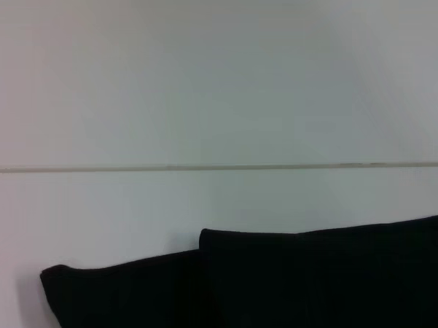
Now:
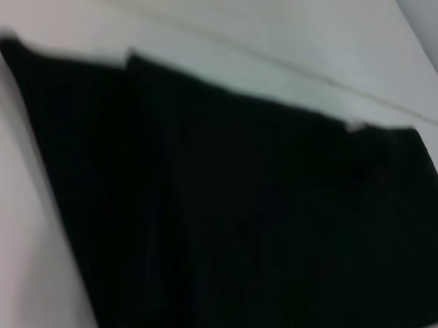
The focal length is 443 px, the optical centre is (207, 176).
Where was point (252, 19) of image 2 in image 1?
[337, 122]
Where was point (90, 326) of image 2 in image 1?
out of view
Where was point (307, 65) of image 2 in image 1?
[425, 153]
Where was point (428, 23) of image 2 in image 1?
out of view
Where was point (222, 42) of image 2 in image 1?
[303, 167]
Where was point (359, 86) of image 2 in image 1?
out of view
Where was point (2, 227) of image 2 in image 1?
out of view
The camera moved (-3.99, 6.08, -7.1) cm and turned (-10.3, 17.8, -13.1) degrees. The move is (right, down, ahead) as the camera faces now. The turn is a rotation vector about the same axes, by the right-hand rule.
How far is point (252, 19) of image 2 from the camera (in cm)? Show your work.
Match in image 1: (337, 122)
Lens distortion: small
Corrected for the turn = (337, 122) rotated by (10.3, -17.8, 13.1) degrees = (216, 58)
Parallax in y = 58 − 19 = 39 px
Pixels from centre = 58 − 176 = -118 px
Depth = (focal length × move down − pixels from centre × move ahead) ÷ parallax = (443 × 6.08 − (-118) × (-7.1)) ÷ 39 = (2693.44 − 837.8) ÷ 39 = 1855.64 ÷ 39 = 47.6 cm
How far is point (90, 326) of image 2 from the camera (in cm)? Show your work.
Match in image 1: out of view, so can't triangulate
Depth by eye ≈ 20.6 cm
